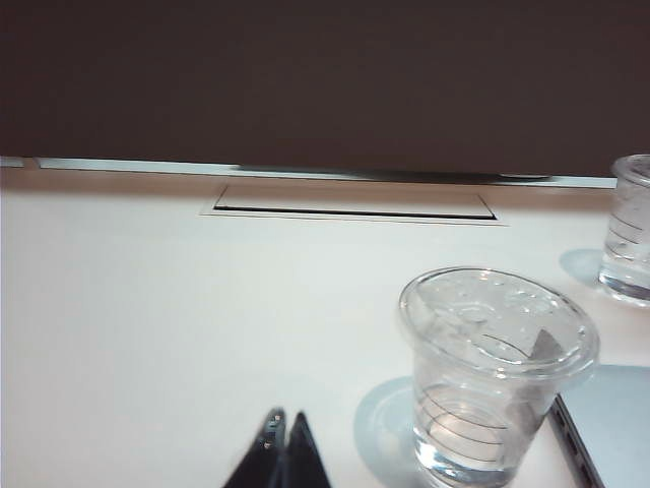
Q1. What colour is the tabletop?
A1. White, slightly pinkish in places

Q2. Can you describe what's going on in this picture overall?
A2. A pale tabletop holds two clear plastic cups, one near the front and another partly cut off at the right edge. The tips of a dark gripper poke in from the bottom, and a flat light-coloured object lies at the lower right. Behind the table, a dark brown area fills the top of the view.

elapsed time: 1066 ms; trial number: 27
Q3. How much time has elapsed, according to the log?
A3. The elapsed time is 1066 ms.

Q4. Give the depth of the spot at pixel 403,221 relative to the camera. Measure in centimetres.
A4. 63.0 centimetres

